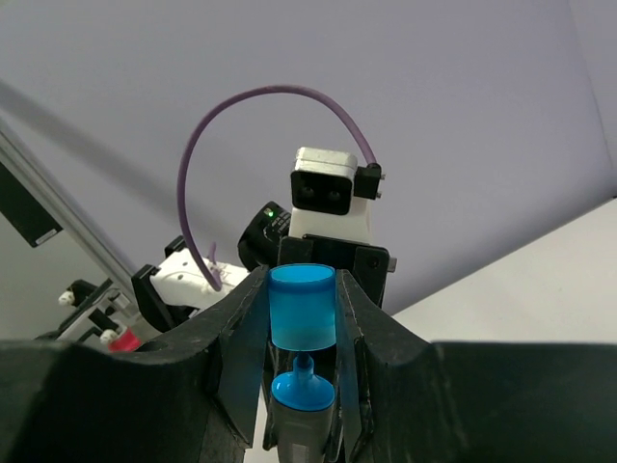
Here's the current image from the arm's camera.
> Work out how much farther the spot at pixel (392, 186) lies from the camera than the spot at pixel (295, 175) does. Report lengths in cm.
Around 53.6 cm.
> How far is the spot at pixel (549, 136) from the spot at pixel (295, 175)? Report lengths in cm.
Around 73.9 cm.
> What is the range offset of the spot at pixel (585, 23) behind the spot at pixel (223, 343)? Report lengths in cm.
Around 60.5 cm.
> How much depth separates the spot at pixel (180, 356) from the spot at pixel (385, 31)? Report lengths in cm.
Around 61.3 cm.
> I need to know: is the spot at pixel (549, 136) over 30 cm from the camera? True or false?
True.
